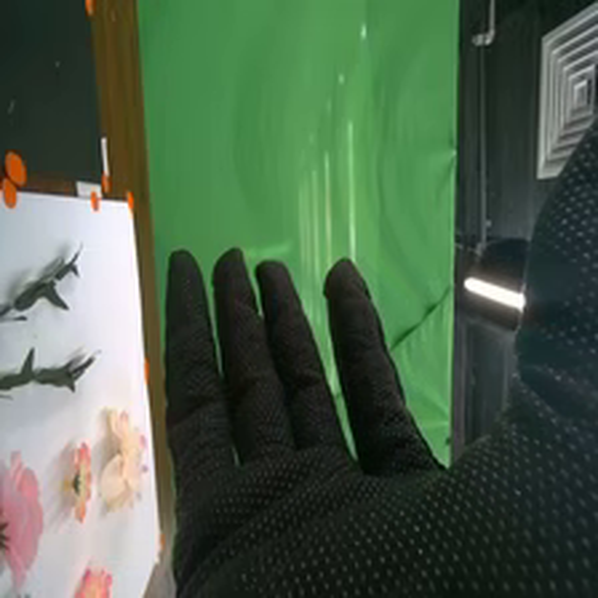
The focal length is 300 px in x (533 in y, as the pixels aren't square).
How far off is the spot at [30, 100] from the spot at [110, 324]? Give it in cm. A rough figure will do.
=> It comes to 16 centimetres.
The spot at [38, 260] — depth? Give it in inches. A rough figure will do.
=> Maybe 10 inches.
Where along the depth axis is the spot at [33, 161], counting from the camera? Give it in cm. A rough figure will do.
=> Roughly 26 centimetres.
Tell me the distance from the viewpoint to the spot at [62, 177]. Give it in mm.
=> 294 millimetres.
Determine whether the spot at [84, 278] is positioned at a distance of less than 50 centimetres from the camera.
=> Yep.
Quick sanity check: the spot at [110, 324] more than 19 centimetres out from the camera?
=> Yep.
